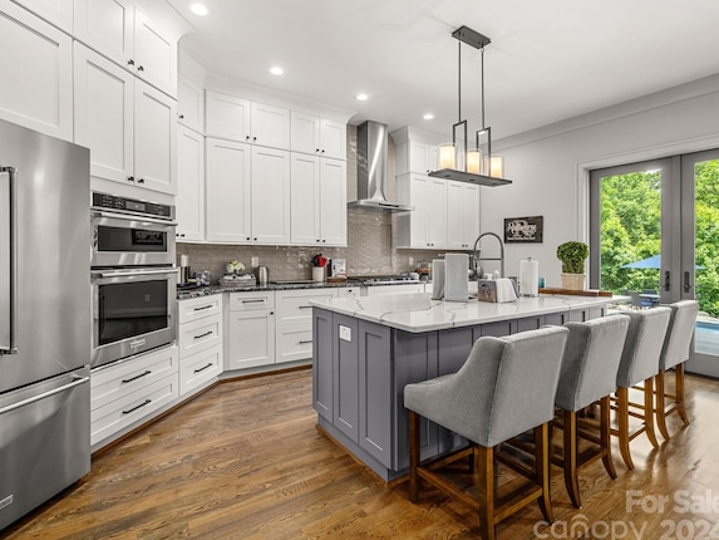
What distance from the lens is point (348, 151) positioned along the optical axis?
17.0 feet

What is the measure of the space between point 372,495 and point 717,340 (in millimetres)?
4081

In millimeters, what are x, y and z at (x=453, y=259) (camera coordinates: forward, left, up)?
(2570, -622, 74)

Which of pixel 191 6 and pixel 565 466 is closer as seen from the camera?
pixel 565 466

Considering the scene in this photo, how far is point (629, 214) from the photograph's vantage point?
15.0 feet

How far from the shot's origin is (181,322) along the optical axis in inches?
119

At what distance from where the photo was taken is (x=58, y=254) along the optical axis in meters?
1.88

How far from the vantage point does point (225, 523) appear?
177 centimetres

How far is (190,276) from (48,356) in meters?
2.09

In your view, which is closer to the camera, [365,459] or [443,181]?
[365,459]

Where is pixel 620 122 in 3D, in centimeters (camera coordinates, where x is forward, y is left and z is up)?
(443, -299, 170)

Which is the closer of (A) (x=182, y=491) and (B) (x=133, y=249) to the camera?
(A) (x=182, y=491)

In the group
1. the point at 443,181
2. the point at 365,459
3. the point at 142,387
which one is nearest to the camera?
the point at 365,459

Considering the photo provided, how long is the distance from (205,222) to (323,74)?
1.85 metres

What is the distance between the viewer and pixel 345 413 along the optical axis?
2.33 meters

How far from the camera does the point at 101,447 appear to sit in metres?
2.33

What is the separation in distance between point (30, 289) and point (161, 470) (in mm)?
1202

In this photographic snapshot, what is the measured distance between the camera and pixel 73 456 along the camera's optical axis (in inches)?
77.7

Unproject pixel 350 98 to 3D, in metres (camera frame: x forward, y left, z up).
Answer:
(4.31, 0.10, 1.94)

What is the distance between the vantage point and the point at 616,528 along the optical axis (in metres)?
1.77

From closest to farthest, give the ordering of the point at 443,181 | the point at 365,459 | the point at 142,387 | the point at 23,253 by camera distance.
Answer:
the point at 23,253
the point at 365,459
the point at 142,387
the point at 443,181

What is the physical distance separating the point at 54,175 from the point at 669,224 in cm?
538

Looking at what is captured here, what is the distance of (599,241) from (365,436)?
4.24 metres
